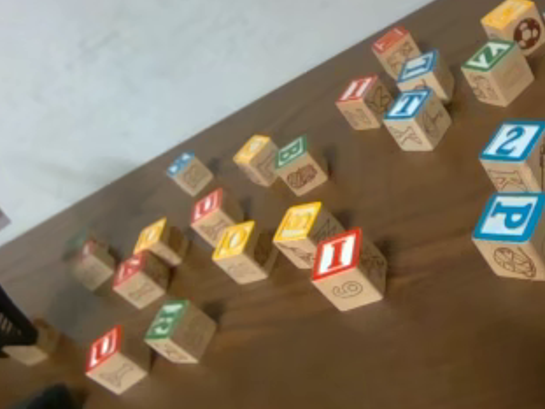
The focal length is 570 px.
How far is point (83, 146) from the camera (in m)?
0.704
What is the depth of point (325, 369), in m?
0.310
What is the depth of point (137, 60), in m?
0.621
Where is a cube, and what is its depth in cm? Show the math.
Position in the image: (521, 230)
Opposite edges: (520, 193), (520, 278)
Span in the image = 278 - 193 = 85 px
Actual span ≈ 4.0 cm
Distance from the camera = focal length · actual span / span in the image = 570 · 4.0 / 85 = 26.8 cm
